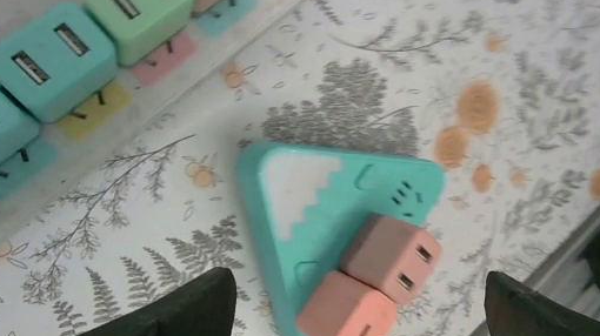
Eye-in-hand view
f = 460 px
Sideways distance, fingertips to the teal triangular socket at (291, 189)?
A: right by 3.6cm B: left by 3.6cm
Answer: B
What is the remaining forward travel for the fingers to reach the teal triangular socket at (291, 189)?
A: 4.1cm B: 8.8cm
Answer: B
